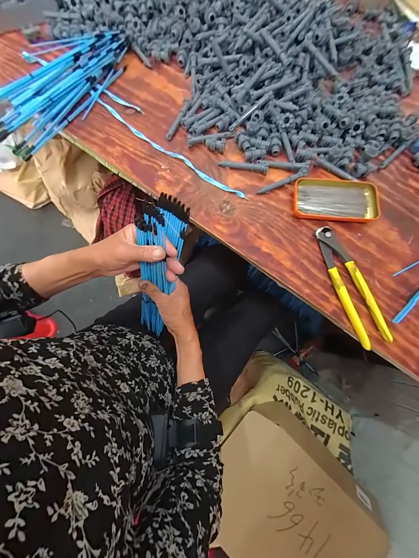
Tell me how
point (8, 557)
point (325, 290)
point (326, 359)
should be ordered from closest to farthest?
1. point (8, 557)
2. point (325, 290)
3. point (326, 359)

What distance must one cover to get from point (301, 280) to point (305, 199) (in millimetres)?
155

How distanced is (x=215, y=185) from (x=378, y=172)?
1.063 ft

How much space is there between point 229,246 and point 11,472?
0.35m

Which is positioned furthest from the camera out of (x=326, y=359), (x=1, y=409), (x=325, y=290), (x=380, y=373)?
(x=326, y=359)

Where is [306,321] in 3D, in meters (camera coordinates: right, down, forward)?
(0.435, 0.191, 0.994)

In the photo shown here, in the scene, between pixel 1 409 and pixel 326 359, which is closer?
pixel 1 409

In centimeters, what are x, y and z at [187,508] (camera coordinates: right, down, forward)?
(-2.4, 25.5, 24.7)

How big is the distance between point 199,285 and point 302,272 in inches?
10.82

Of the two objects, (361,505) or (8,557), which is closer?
(8,557)

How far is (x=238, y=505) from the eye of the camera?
1.667 ft

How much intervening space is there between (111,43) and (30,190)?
3.384 feet

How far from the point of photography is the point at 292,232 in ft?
1.31

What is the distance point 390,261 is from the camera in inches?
15.25

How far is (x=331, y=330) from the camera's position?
96.2 cm

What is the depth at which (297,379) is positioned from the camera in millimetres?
730

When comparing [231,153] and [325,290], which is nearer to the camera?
[325,290]

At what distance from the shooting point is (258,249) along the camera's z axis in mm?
390

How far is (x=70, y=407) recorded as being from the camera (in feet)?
0.69

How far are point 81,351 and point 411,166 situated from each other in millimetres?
673

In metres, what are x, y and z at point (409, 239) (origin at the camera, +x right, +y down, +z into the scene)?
(0.360, -0.071, 0.400)

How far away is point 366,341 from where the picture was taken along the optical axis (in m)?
0.34

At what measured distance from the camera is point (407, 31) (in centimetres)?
54.0
